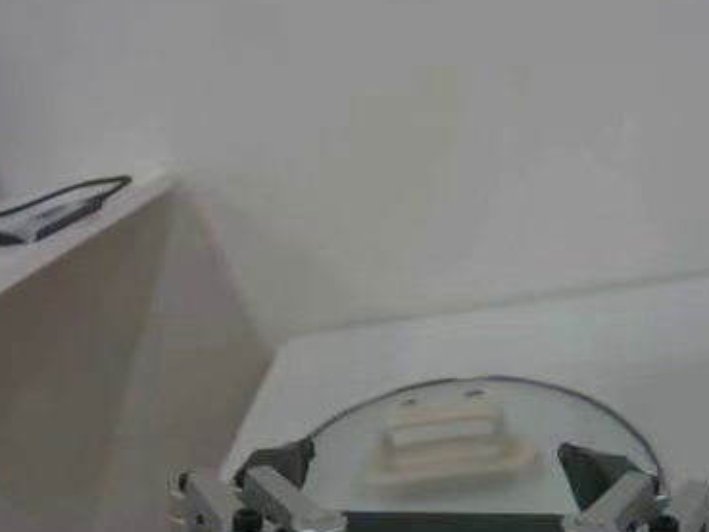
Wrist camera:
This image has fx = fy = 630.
**Estimate, in the real 3D scene, the distance from the spot at (196,436) to the cover @ (450,446). Tell me briefly.**
My estimate is 18.8 inches.

**how far away is the spot at (585,14) from the spot at (681,392)
Tell me briefly.**
Approximately 13.6 inches.

**Which lies at the greater depth: the spot at (173,281) or the spot at (681,392)? Tell me briefly.**
The spot at (173,281) is the farther one.

**i need the depth for the cover @ (450,446)
Tell me briefly.**
Estimated at 15.8 inches.

**What distance separates the spot at (450,27) from the spot at (173,281)? Tell me briefly.**
15.7 inches

**Depth of the spot at (196,436) minus depth of the spot at (513,56)? Tell me briefly.**
I'd say 7.9 inches.

